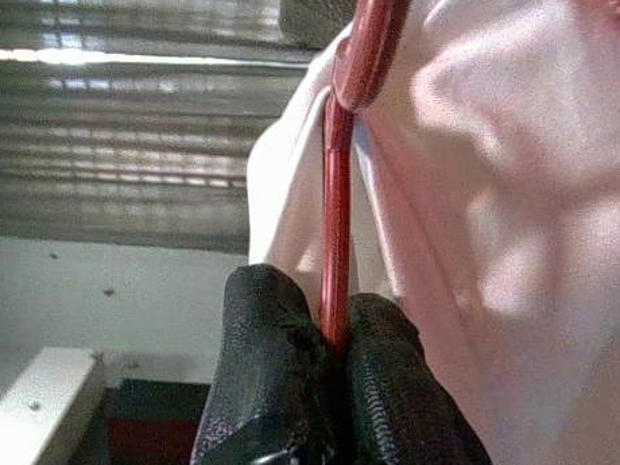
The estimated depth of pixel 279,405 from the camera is 60 mm.
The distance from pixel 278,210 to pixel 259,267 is 20 mm.
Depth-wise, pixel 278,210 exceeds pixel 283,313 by 30 mm.
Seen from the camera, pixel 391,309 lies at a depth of 89 mm.
